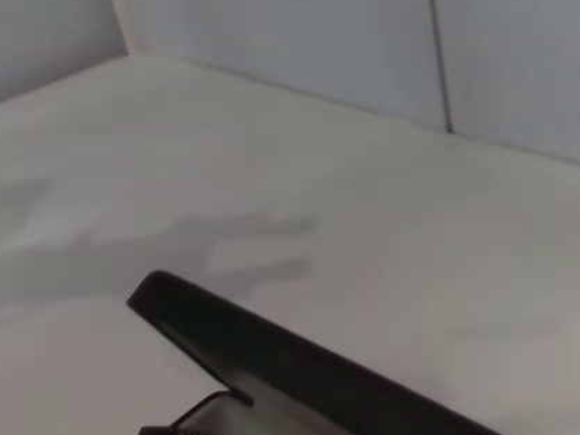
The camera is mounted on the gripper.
Input: How far off is the spot at (125, 61) from whoever took this picture, in inches? No need to be exact. Reply in plain English.
Output: The spot at (125, 61) sits 29 in from the camera.
Input: distance camera the spot at (523, 144)
In inches, please. No need to be exact. Reply in plain English.
Output: The distance between the lens and the spot at (523, 144) is 17 in.
Input: What's the distance to the spot at (535, 189) from the camera position, in inches? No need to be exact. Reply in plain English.
Output: Judging by eye, the spot at (535, 189) is 16 in from the camera.
Input: What's the 3D distance the spot at (523, 144) to the spot at (428, 229), in inches? No need to be exact. Reply in plain English.
Output: The actual distance between the spot at (523, 144) and the spot at (428, 229) is close to 3 in.
Input: Estimate depth: the spot at (25, 297). In inches, please. No need to be exact. Reply in plain English.
Output: In camera coordinates, the spot at (25, 297) has a depth of 17 in.
Input: In this picture, how far from the camera is the spot at (510, 100), in inches? No need to be exact. Reply in plain English.
Output: The spot at (510, 100) lies at roughly 17 in from the camera.
Input: Is the spot at (428, 229) at less than 37 in from the camera?
Output: Yes
Input: Roughly how far is the spot at (252, 297) from the spot at (535, 189) in the actual scene, in inches? No need to be exact. Reply in plain English.
Output: The straight-line distance between the spot at (252, 297) and the spot at (535, 189) is 6 in.
